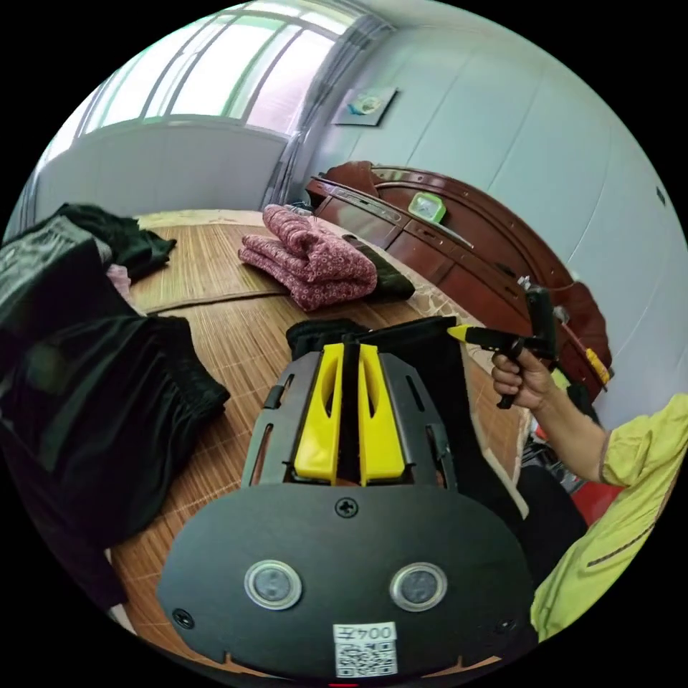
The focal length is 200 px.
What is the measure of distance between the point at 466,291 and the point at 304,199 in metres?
2.385

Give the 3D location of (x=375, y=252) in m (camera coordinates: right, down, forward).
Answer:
(0.160, -0.582, 1.123)

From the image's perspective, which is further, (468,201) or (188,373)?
(468,201)

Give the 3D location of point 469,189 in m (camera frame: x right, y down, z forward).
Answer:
(0.927, -1.230, 1.083)

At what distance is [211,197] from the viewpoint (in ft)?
5.081

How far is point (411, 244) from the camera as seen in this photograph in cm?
127.6

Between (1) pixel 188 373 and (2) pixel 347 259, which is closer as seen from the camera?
(1) pixel 188 373

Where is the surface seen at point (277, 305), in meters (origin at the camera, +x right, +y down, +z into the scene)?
(-0.217, -0.135, 0.589)

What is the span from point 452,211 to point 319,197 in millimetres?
1384

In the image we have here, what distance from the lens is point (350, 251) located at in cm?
56.5

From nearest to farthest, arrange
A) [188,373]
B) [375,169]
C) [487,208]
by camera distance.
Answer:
[188,373]
[487,208]
[375,169]

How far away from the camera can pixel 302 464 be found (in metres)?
0.062

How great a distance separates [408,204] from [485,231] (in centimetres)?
68.2

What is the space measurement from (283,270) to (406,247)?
3.498 ft

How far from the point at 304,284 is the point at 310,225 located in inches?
7.28

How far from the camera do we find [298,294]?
564mm

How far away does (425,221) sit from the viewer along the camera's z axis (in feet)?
3.990

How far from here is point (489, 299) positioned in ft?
3.368

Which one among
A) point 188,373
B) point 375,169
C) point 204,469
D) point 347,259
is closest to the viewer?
point 204,469

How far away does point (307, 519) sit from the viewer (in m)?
0.042

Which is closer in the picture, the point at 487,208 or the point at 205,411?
the point at 205,411

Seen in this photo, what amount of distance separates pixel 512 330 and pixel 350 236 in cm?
118.5

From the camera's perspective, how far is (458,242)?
1.108 meters
